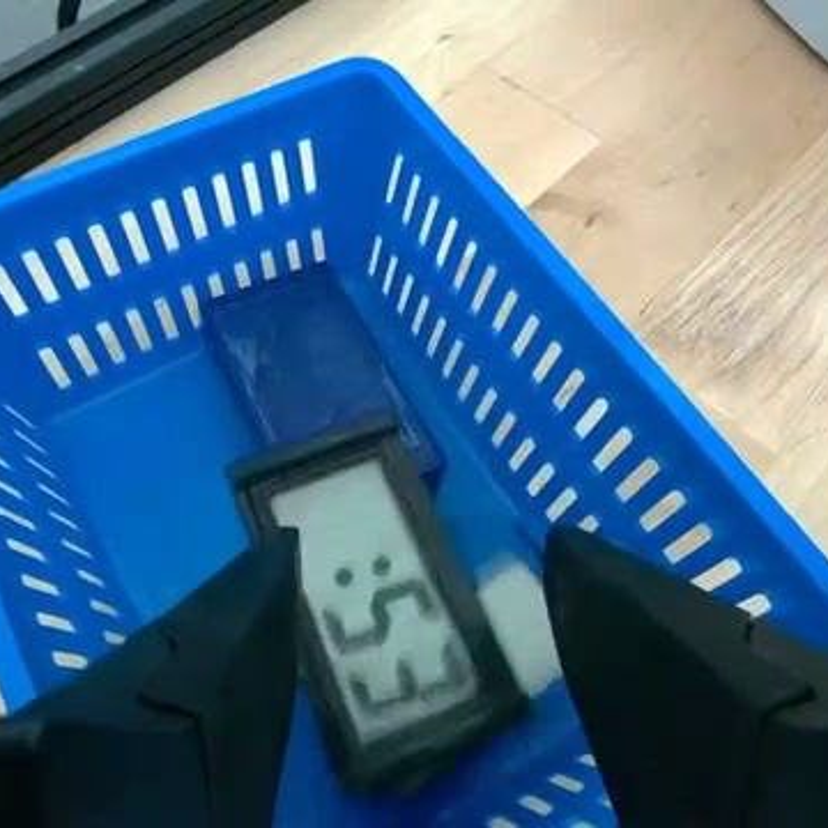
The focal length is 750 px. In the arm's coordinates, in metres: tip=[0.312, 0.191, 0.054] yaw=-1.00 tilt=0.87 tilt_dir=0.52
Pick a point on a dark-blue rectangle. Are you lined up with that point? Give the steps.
Dark-blue rectangle: pixel (302, 355)
Spot straight below the gripper: (382, 649)
Offset right in the image ≈ -0.019 m
Offset up in the image ≈ 0.062 m
Image right, in the arm's axes = (cos(yaw), sin(yaw)) = (cos(-1.00), sin(-1.00)) = (0.540, -0.841)
Image up, in the arm's axes = (-sin(yaw), cos(yaw)) = (0.841, 0.540)
Move = offset right × image right + offset up × image up = -0.019 × (0.540, -0.841) + 0.062 × (0.841, 0.540) = (0.042, 0.049) m
Goal = tip + move = (0.312, 0.191) + (0.042, 0.049) = (0.354, 0.240) m
Distance to move = √(0.042² + 0.049²) = 0.065 m
Lined up (within 0.02 m)? 0.065 ≥ 0.02, so no
